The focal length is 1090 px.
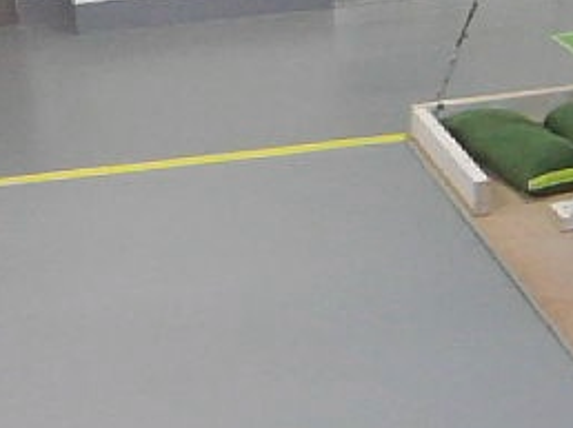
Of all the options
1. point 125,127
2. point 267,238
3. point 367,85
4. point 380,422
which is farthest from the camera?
point 367,85

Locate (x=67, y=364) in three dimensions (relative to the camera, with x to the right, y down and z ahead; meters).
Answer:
(-0.374, 0.257, 1.845)

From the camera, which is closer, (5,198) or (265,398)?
(265,398)

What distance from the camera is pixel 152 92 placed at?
321.9 centimetres

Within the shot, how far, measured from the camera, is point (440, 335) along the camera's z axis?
1.87 m

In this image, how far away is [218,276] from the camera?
211.9 centimetres

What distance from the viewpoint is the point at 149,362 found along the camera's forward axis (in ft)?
6.01

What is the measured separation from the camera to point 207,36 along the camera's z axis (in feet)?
12.33

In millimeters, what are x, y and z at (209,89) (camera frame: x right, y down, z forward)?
(-225, -361, 3204)

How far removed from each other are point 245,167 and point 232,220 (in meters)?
0.32

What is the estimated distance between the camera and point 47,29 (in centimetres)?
398.5

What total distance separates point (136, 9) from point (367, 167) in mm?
1633

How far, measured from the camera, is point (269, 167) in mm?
2630

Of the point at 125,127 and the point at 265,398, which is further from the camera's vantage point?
the point at 125,127

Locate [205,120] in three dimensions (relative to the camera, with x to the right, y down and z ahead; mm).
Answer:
(-220, -251, 2956)

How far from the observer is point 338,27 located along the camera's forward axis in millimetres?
3733

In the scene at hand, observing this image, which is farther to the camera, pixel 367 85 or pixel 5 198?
pixel 367 85

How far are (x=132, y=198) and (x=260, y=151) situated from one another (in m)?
0.39

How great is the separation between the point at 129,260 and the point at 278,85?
1140 millimetres

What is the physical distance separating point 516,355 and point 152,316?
0.64 m

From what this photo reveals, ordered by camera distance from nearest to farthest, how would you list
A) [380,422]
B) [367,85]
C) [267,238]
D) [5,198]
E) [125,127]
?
[380,422] < [267,238] < [5,198] < [125,127] < [367,85]

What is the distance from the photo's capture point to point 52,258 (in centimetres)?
223.9

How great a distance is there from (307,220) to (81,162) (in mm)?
702
